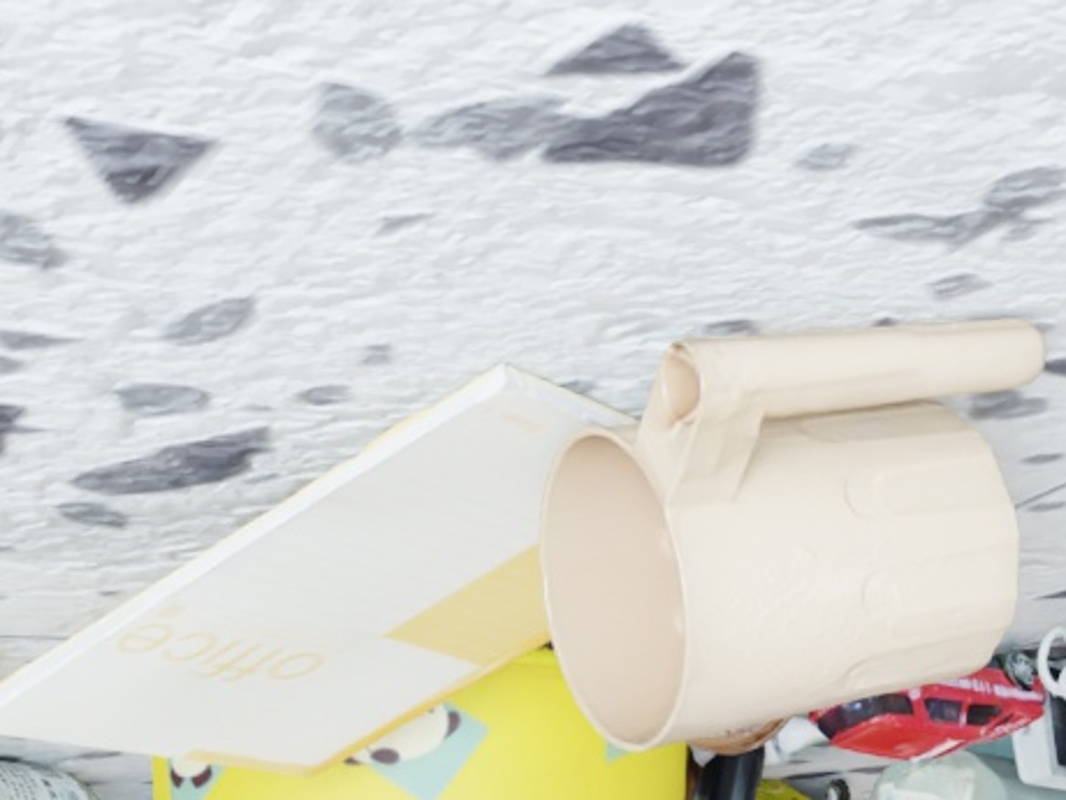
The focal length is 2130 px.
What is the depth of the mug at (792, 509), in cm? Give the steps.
Edge pixels: (540, 535), (1019, 535)
Actual span ≈ 12.5 cm
Apparent span = 1019 - 540 = 479 px
Distance from the camera = focal length * actual span / apparent span = 2130 * 12.5 / 479 = 55.6 cm
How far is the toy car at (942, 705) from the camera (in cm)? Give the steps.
Edge pixels: (827, 746), (1037, 681)
Actual span ≈ 9.4 cm
Apparent span = sqrt((1037 - 827)^2 + (746 - 681)^2) = 220 px
Distance from the camera = focal length * actual span / apparent span = 2130 * 9.4 / 220 = 91.0 cm
